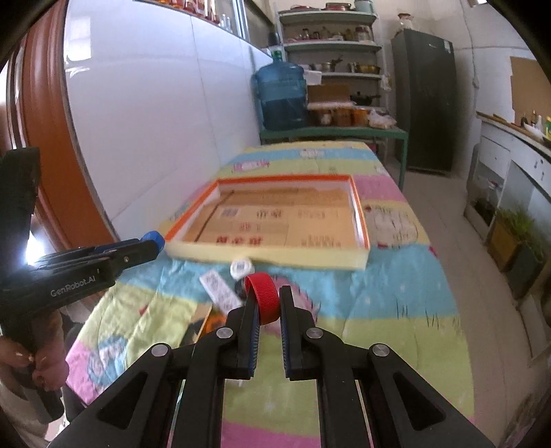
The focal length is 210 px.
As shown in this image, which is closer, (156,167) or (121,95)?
(121,95)

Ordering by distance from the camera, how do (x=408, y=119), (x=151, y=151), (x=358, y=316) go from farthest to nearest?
1. (x=408, y=119)
2. (x=151, y=151)
3. (x=358, y=316)

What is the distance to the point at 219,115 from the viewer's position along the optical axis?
2.115ft

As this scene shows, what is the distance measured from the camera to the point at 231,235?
34.0 centimetres

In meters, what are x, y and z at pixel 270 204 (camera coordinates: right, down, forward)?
(-0.002, -0.058, 0.396)

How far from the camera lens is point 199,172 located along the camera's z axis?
1.842 ft

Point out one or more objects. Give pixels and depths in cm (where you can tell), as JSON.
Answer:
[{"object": "blue cap", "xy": [154, 238], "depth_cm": 18.0}, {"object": "white patterned box", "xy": [220, 291], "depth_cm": 24.1}, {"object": "red ribbed cap", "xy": [264, 296], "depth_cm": 10.2}, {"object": "black lid", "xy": [240, 288]}, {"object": "white round lid", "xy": [241, 267], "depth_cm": 26.4}]

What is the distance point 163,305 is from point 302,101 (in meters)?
1.147

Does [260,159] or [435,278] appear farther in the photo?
[260,159]

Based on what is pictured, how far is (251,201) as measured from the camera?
42.1 centimetres

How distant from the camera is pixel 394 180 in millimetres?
1604

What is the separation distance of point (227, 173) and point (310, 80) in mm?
1068

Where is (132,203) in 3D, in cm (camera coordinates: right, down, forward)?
(-26.9, -6.3, 34.6)

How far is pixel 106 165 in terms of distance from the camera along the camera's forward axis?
0.900ft

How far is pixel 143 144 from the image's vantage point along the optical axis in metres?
0.353

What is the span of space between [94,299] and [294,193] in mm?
445

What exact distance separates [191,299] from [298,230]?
185 mm

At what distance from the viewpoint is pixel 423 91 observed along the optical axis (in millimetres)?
1217
